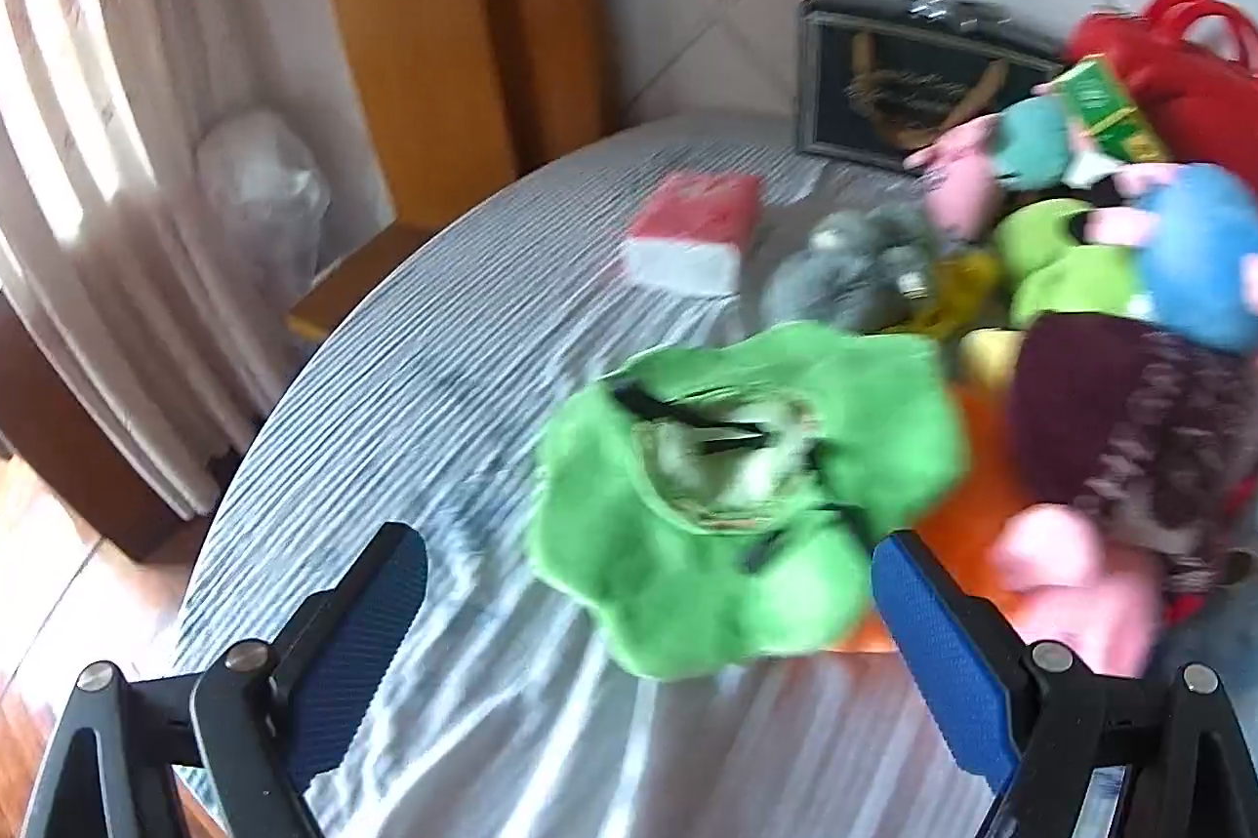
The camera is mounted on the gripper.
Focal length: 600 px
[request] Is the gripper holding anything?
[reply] No, its jaws are open and empty.
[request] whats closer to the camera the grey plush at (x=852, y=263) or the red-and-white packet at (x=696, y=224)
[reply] The grey plush
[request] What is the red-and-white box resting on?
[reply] The cloth-covered table.
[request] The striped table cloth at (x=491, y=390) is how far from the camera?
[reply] 40.5 centimeters
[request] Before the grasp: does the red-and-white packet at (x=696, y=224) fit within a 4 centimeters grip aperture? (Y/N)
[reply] N
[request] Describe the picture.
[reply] A gripper with blue pads reaches over a round table covered in a striped grey cloth, with a green scalloped fabric item, a red-and-white box and a pile of colourful soft toys on it.
